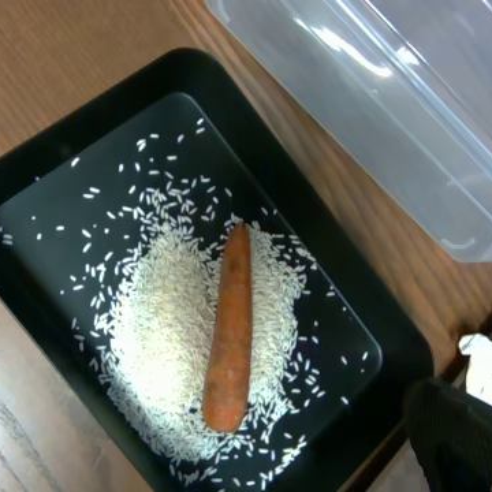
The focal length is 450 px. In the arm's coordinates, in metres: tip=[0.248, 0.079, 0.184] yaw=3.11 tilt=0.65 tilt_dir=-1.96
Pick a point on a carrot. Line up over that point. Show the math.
Carrot: pixel (227, 377)
Where the gripper would land: (114, 342)
Gap right in the image ~ 0.065 m
Gap up in the image ~ -0.019 m
Image right, in the arm's axes = (cos(yaw), sin(yaw)) = (cos(3.11), sin(3.11)) = (-1.000, 0.032)
Image up, in the arm's axes = (-sin(yaw), cos(yaw)) = (-0.032, -1.000)
Move = gap right * image right + gap up * image up = 0.065 * (-1.000, 0.032) + (-0.019) * (-0.032, -1.000) = (-0.064, 0.021) m
Goal = tip + move = (0.248, 0.079) + (-0.064, 0.021) = (0.184, 0.100) m
Distance to move = sqrt((-0.064)**2 + 0.021**2) = 0.067 m
Lined up already (within 0.02 m)? 0.067 >= 0.02, so no
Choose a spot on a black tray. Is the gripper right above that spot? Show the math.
Black tray: pixel (182, 90)
Where the gripper would land: (114, 342)
Gap right in the image ~ 0.039 m
Gap up in the image ~ 0.169 m
Image right, in the arm's axes = (cos(yaw), sin(yaw)) = (cos(3.11), sin(3.11)) = (-1.000, 0.032)
Image up, in the arm's axes = (-sin(yaw), cos(yaw)) = (-0.032, -1.000)
Move = gap right * image right + gap up * image up = 0.039 * (-1.000, 0.032) + 0.169 * (-0.032, -1.000) = (-0.044, -0.168) m
Goal = tip + move = (0.248, 0.079) + (-0.044, -0.168) = (0.204, -0.089) m
Distance to move = sqrt((-0.044)**2 + (-0.168)**2) = 0.174 m
Lined up (within 0.02 m)? 0.174 >= 0.02, so no
